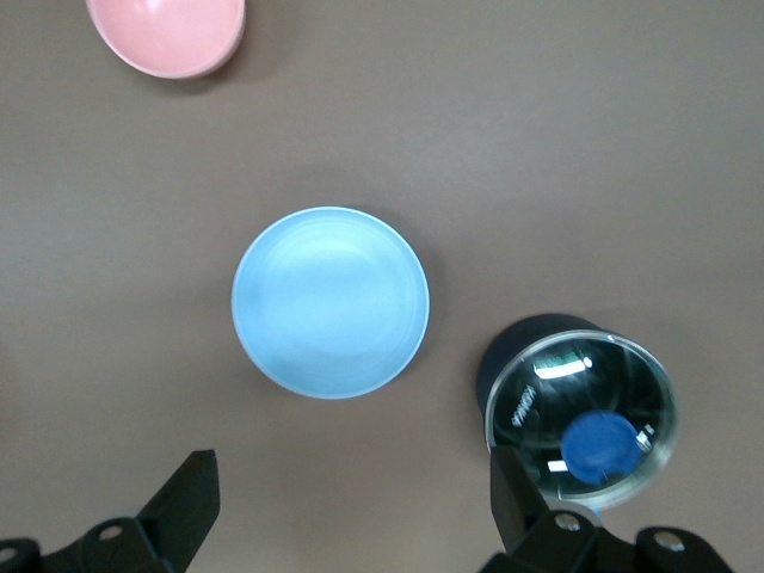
The pink bowl @ column 168, row 38 is the goal: which vertical direction on screen gets the blue plate @ column 330, row 297 there? Answer: Up
Considering only width, is the blue plate @ column 330, row 297 too wide to pass between fingers opened to 100 mm? True or false? Answer: True
I need the blue plate @ column 330, row 297 at the pink bowl @ column 168, row 38. Do I move it left or right in the picture? Answer: Left
